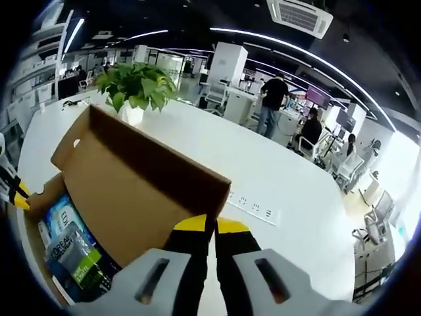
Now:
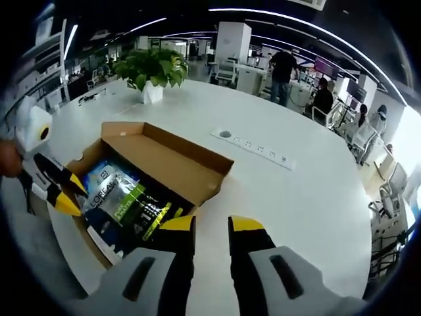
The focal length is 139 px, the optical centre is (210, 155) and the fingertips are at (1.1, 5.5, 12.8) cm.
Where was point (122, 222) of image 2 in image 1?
[81, 285]
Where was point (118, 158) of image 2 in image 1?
[72, 203]
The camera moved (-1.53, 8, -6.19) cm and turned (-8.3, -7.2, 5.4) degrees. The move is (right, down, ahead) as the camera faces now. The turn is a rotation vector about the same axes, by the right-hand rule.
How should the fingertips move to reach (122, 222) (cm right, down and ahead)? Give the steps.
Same point in image 1: (81, 285)
Lens distortion: too large to triangulate
Depth by eye ≈ 15.7 cm
Right of the camera ≈ -13.1 cm
Down from the camera ≈ 9.9 cm
Offset = (right, down, depth) − fingertips = (-13.1, 9.9, 15.7) − (1.1, 5.5, 12.8) = (-14.2, 4.4, 2.9) cm
Between the fingers? no
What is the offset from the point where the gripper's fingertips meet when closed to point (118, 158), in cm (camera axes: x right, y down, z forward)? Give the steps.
Same point in image 1: (72, 203)
Lens distortion: too large to triangulate
Depth by eye ≈ 26.4 cm
Right of the camera ≈ -21.0 cm
Down from the camera ≈ 0.6 cm
Offset = (right, down, depth) − fingertips = (-21.0, 0.6, 26.4) − (1.1, 5.5, 12.8) = (-22.1, -4.9, 13.6) cm
Between the fingers? no
